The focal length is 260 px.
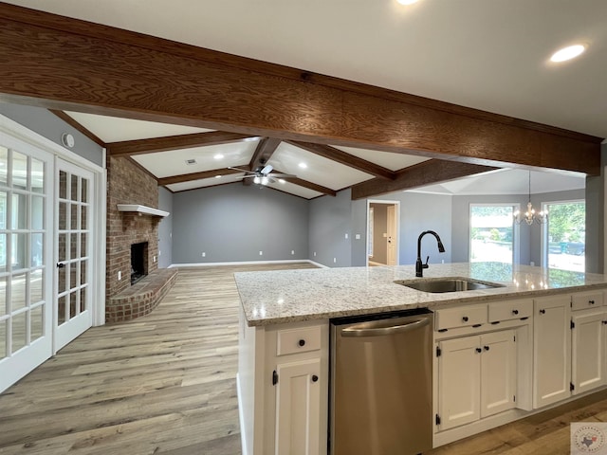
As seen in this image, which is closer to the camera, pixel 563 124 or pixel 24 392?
pixel 24 392

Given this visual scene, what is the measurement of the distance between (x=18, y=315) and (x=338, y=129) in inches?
114

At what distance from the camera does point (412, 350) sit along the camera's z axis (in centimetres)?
141

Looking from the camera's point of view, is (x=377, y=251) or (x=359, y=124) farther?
(x=377, y=251)

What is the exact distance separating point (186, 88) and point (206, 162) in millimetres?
4272

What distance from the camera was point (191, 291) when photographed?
502 cm

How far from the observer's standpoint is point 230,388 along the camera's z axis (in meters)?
2.08

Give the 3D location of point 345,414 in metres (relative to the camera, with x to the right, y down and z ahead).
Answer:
(0.21, 0.93, 1.29)

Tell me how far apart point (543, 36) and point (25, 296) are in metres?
3.97

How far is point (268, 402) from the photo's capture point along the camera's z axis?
1181 mm

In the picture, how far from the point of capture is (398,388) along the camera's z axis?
1385 millimetres

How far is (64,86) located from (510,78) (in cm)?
267

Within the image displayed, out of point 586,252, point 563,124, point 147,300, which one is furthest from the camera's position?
point 147,300

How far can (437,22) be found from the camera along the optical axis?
4.24ft

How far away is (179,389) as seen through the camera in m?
2.05

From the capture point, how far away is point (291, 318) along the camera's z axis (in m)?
1.20

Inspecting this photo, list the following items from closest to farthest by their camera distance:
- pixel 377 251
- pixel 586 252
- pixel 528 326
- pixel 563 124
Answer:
pixel 528 326
pixel 563 124
pixel 586 252
pixel 377 251

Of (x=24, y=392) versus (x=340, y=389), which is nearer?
(x=340, y=389)

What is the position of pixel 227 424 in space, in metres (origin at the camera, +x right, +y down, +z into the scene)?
(-0.51, 1.30, 1.71)

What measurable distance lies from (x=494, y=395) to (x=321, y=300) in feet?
4.36

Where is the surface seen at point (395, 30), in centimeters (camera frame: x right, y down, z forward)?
(48, -103, 135)

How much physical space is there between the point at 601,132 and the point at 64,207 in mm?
5573

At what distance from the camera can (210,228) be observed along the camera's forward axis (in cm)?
820
